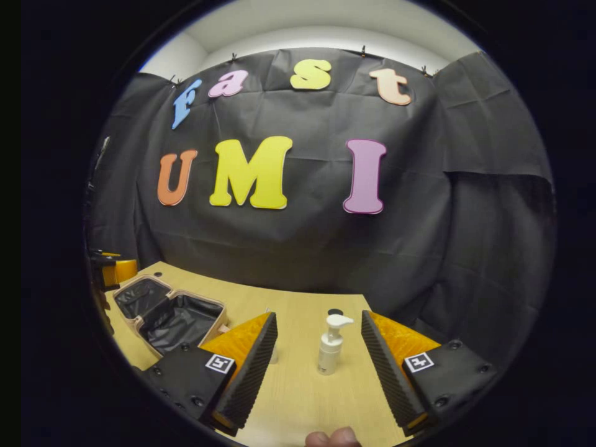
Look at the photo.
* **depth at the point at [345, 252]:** 803 millimeters
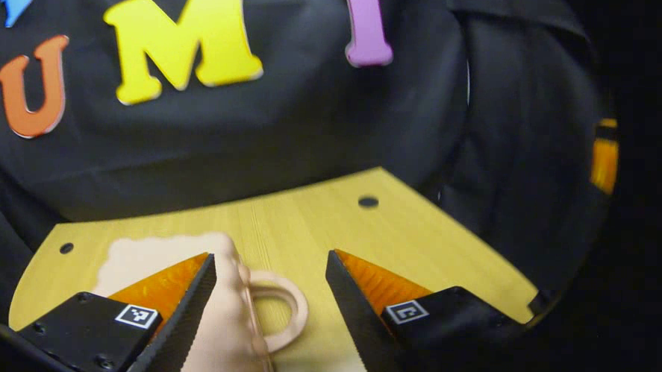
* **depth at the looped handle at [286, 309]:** 308 millimeters
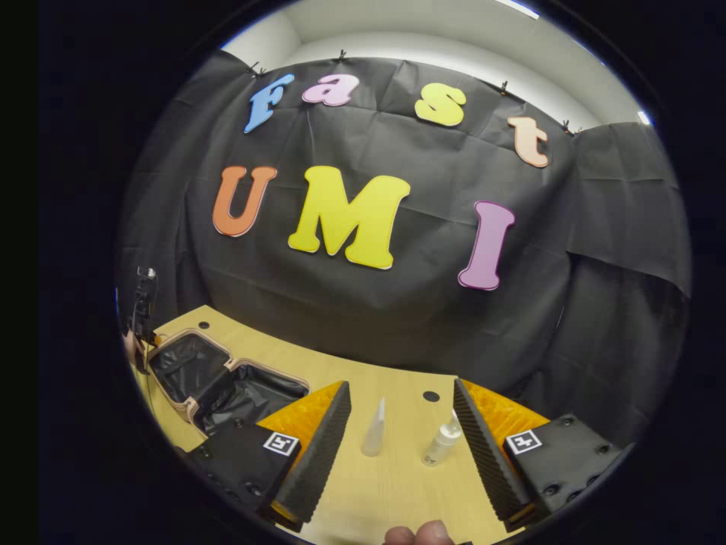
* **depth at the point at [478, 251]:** 744 millimeters
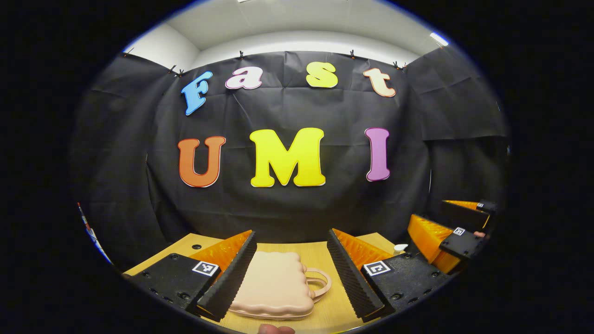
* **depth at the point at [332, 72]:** 667 millimeters
